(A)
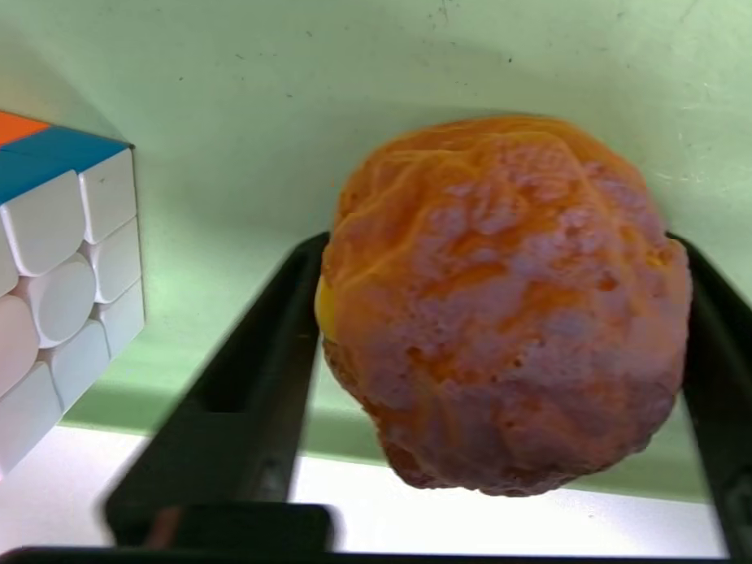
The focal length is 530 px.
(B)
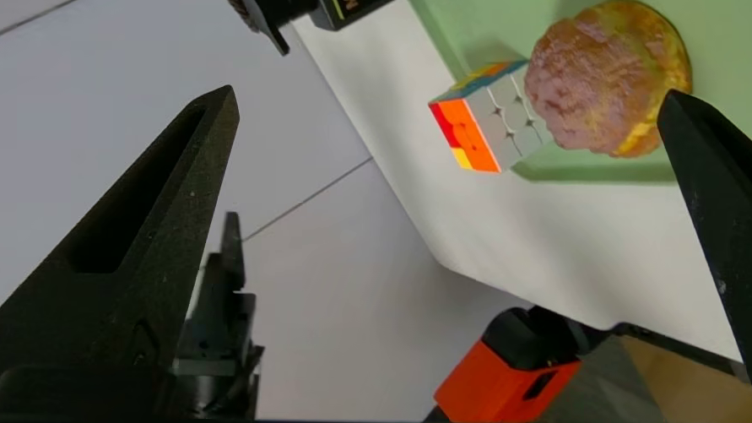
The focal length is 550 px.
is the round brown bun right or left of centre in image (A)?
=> right
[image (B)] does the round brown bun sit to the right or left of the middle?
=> right
